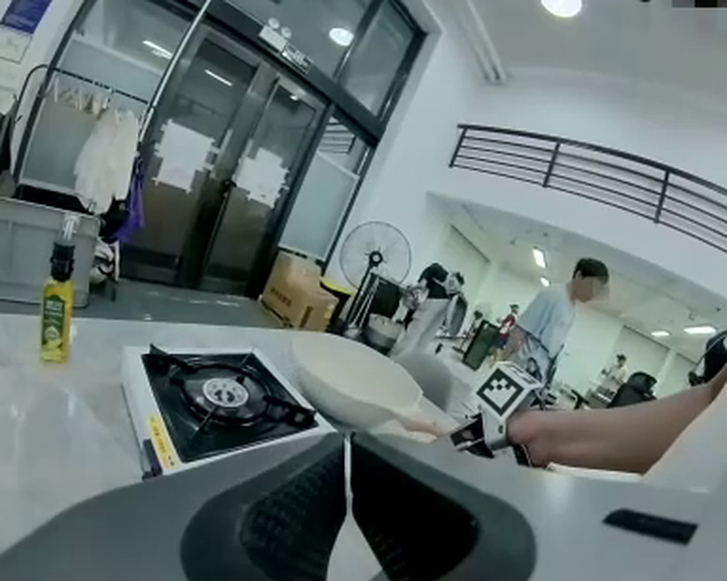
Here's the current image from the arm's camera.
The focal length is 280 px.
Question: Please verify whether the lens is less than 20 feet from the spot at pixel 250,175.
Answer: Yes.

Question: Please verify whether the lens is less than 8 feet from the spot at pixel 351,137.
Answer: No.

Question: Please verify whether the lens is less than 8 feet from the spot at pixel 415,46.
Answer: No.

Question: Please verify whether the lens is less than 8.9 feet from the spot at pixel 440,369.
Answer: Yes.

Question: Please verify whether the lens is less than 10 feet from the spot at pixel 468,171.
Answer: No.

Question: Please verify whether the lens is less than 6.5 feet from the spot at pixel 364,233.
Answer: No.

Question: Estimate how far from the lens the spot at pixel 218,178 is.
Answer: 8.3 feet.

